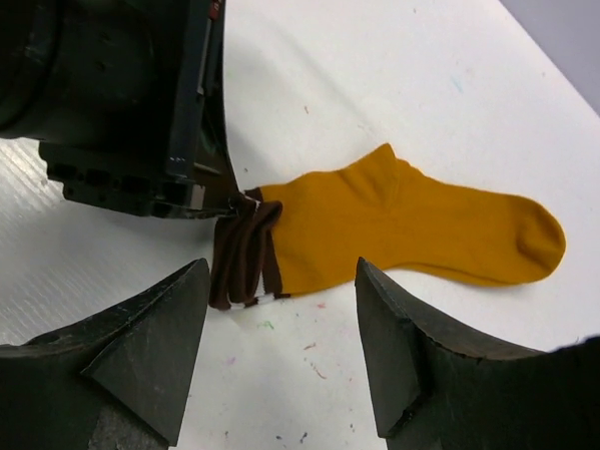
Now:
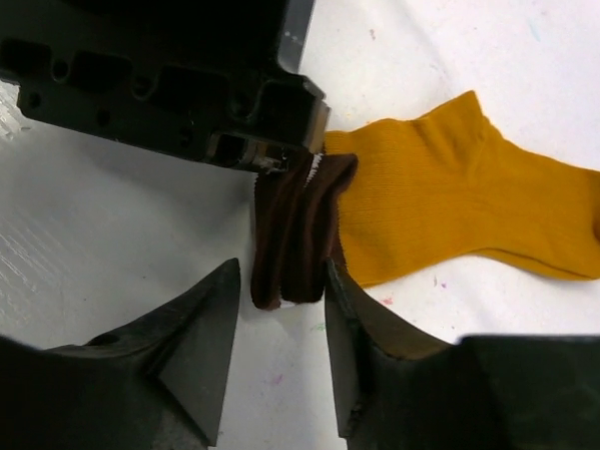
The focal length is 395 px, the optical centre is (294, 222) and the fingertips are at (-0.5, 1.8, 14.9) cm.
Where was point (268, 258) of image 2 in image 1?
[218, 274]
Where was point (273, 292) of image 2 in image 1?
[222, 297]
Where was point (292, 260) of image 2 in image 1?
[235, 274]
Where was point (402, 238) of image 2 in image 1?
[328, 257]
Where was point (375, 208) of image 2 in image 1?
[304, 237]
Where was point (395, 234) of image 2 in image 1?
[321, 255]
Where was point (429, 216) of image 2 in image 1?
[352, 241]
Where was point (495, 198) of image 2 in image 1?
[415, 224]
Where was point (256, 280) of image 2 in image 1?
[212, 290]
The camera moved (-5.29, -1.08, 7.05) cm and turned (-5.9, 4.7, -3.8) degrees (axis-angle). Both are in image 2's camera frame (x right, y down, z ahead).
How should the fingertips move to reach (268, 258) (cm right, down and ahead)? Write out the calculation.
Same point in image 1: (218, 274)
Lens distortion: small
Corrected for the turn = (218, 274) rotated by (5.9, -4.7, 3.8) degrees = (183, 227)
Parallax in x = 183 - 268 = -85 px
Pixels from centre = 183 - 294 = -111 px
Depth = (focal length × move right - pixels from centre × move ahead) / parallax = (395 × (-5.29) - (-111) × 7.05) / (-85) = (-2089.55 - (-782.55)) / (-85) = -1307 / (-85) = 15.4 cm
Right of the camera = (x - centre x) × depth / focal length = (268 - 294) × 15.4 / 395 = -1.0 cm
Down from the camera = (y - centre y) × depth / focal length = (258 - 222) × 15.4 / 395 = 1.4 cm
Offset = (right, down, depth) - fingertips = (-1.0, 1.4, 15.4) - (-0.5, 1.8, 14.9) = (-0.5, -0.4, 0.5) cm
If I closed now, would that point be between the fingertips? maybe
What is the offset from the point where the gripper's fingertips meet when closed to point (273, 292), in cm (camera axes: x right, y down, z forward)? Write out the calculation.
Same point in image 1: (222, 297)
Lens distortion: small
Corrected for the turn = (222, 297) rotated by (5.9, -4.7, 3.8) degrees = (186, 251)
Parallax in x = 186 - 273 = -87 px
Pixels from centre = 186 - 294 = -108 px
Depth = (focal length × move right - pixels from centre × move ahead) / parallax = (395 × (-5.29) - (-108) × 7.05) / (-87) = (-2089.55 - (-761.4)) / (-87) = -1328.15 / (-87) = 15.3 cm
Right of the camera = (x - centre x) × depth / focal length = (273 - 294) × 15.3 / 395 = -0.8 cm
Down from the camera = (y - centre y) × depth / focal length = (292 - 222) × 15.3 / 395 = 2.7 cm
Offset = (right, down, depth) - fingertips = (-0.8, 2.7, 15.3) - (-0.5, 1.8, 14.9) = (-0.3, 0.9, 0.4) cm
If I closed now, would that point be between the fingertips? yes
